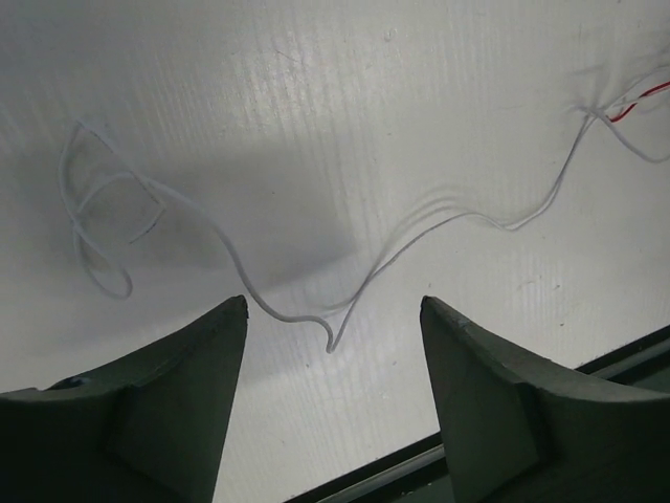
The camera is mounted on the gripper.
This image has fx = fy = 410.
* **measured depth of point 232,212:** 6 inches
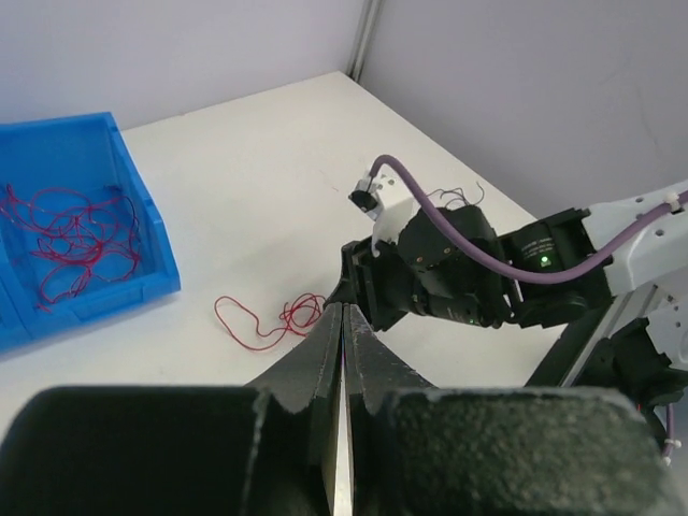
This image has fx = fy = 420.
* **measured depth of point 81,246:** 21 inches
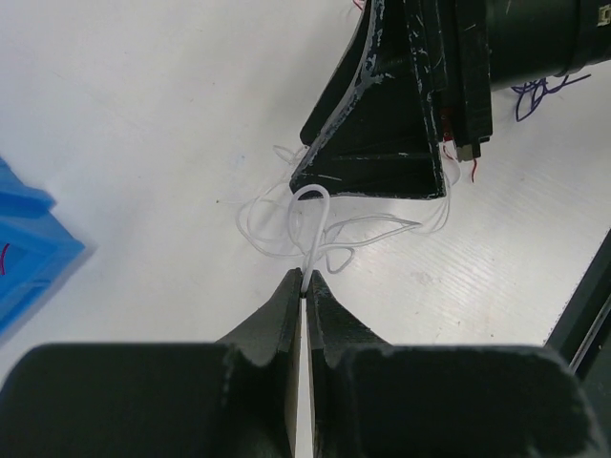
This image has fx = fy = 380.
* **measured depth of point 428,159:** 7 inches
